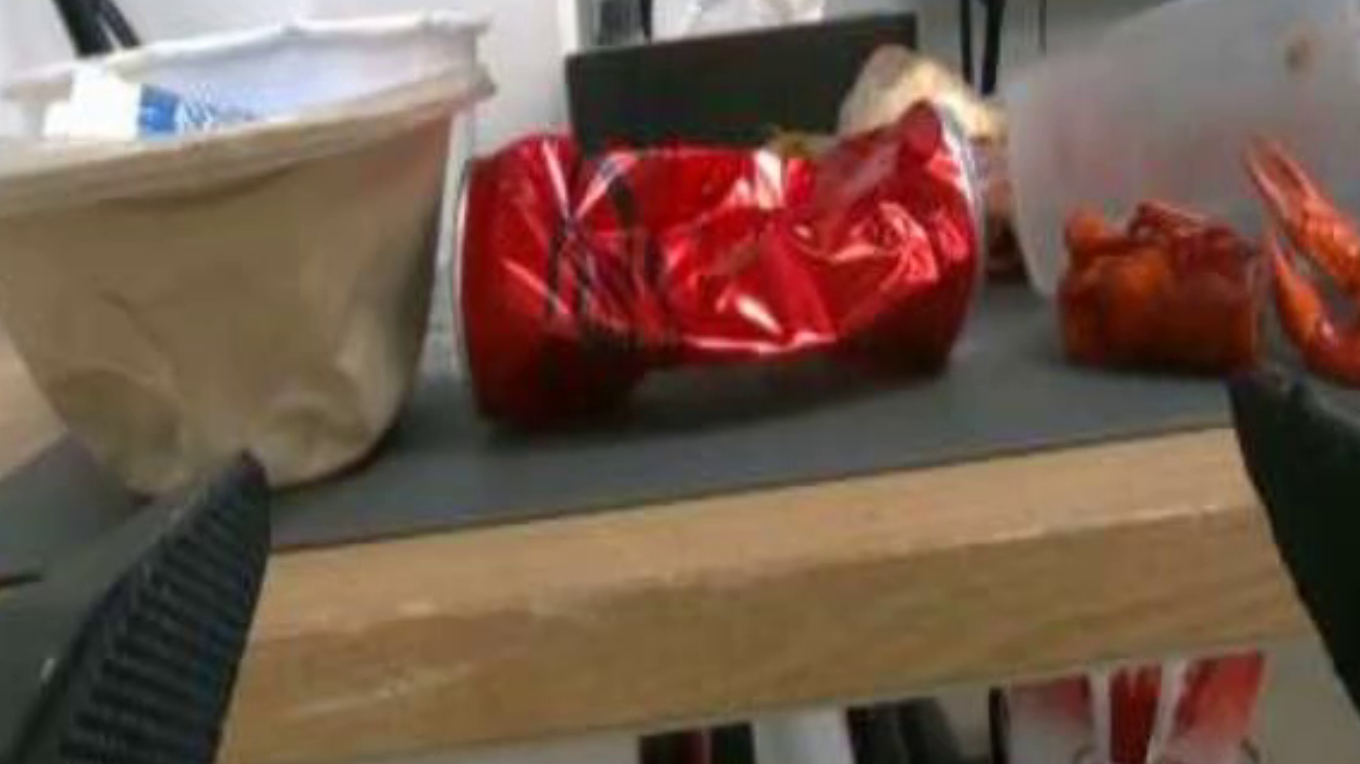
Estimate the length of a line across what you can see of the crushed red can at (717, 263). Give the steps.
Physical span ≈ 13.0 cm
Edge pixels: (457, 285), (977, 243)
Apparent span = √((977 - 457)² + (285 - 243)²) = 522 px
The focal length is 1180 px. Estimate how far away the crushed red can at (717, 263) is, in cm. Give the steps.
Distance from the camera = focal length × physical span / apparent span = 1180 × 13.0 / 522 = 29.4 cm
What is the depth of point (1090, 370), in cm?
29.6
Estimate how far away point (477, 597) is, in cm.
22.1
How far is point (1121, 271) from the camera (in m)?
0.292
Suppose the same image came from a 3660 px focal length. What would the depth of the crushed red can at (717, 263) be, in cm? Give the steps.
Distance from the camera = focal length × physical span / apparent span = 3660 × 13.0 / 522 = 91.1 cm
